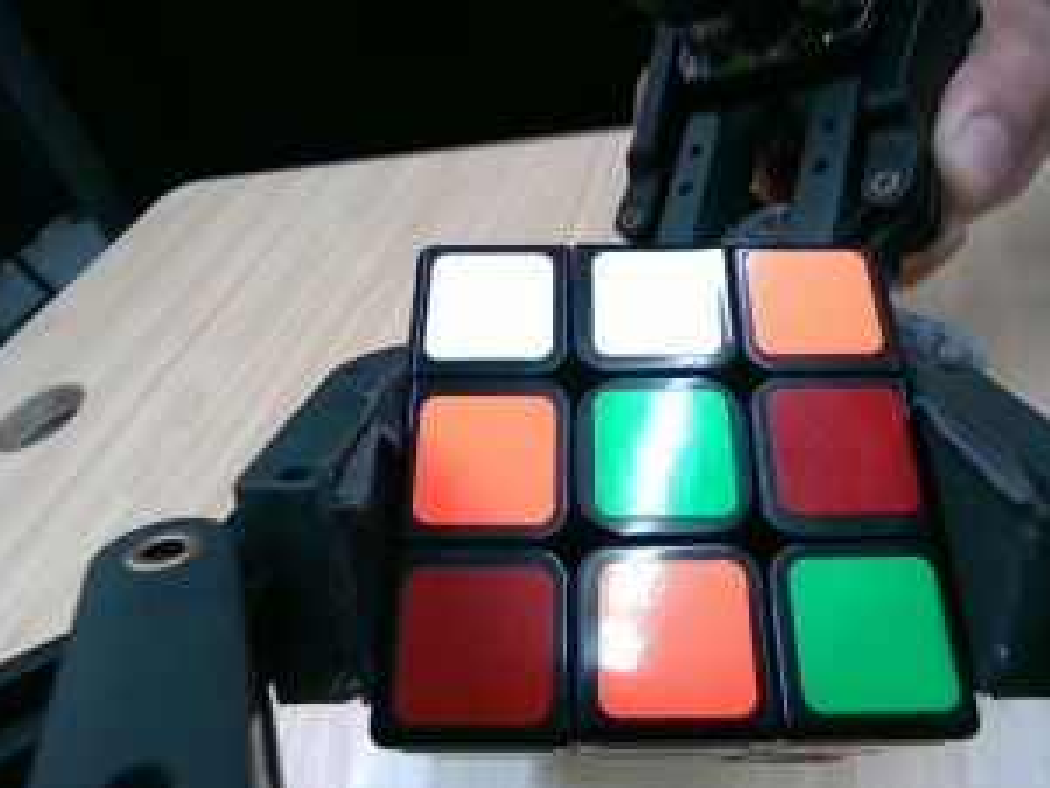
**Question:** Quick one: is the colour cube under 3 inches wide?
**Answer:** Yes

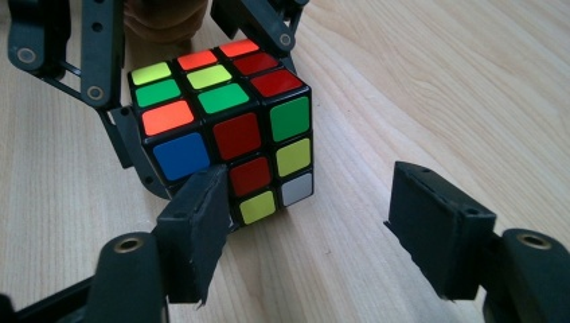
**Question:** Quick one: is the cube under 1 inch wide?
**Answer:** No

